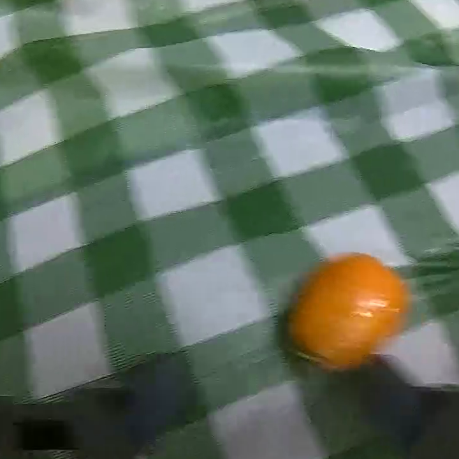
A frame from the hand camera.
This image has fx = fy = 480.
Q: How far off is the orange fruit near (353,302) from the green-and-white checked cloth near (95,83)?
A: Roughly 0.155 metres
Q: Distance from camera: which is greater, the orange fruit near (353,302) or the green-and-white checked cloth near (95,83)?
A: The green-and-white checked cloth
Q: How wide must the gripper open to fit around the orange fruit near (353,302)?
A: Roughly 0.042 metres
